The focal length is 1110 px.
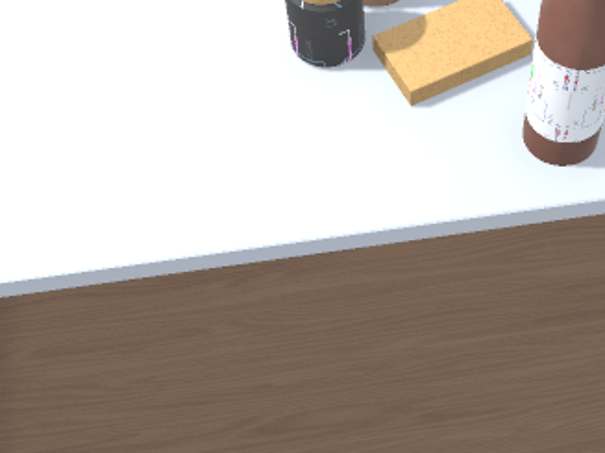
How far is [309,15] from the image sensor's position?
3.602ft

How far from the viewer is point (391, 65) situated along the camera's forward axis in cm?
113.9

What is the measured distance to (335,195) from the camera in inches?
42.78

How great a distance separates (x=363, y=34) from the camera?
3.810ft

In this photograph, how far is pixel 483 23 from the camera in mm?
1153

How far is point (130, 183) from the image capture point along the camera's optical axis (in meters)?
1.113

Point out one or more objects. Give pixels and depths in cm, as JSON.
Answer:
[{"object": "box", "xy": [452, 45], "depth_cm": 114.0}]

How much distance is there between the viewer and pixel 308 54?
3.786ft

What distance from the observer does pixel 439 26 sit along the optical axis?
1.155 meters

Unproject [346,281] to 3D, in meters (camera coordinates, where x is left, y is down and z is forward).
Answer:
(-0.074, 0.091, 1.835)

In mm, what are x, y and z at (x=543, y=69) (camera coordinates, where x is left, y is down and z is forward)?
(-216, -141, 983)
